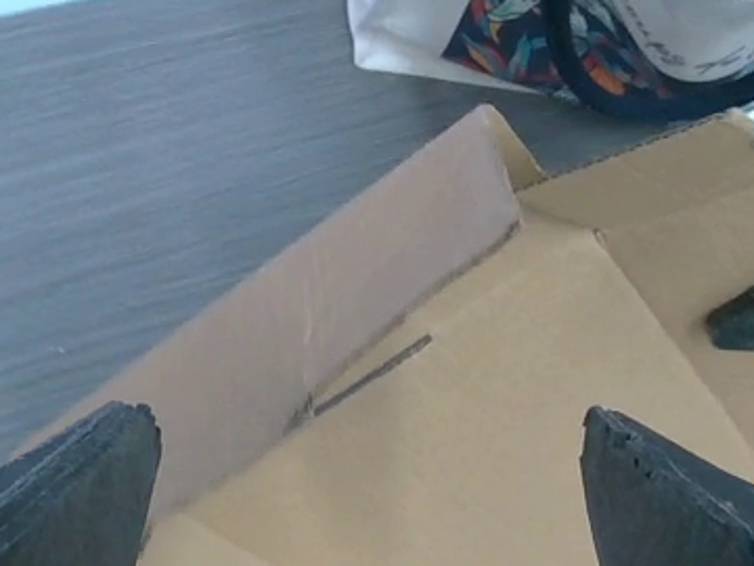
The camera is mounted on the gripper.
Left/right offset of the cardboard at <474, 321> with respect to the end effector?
Right 0.031 m.
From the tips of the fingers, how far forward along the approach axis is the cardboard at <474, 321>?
0.079 m.
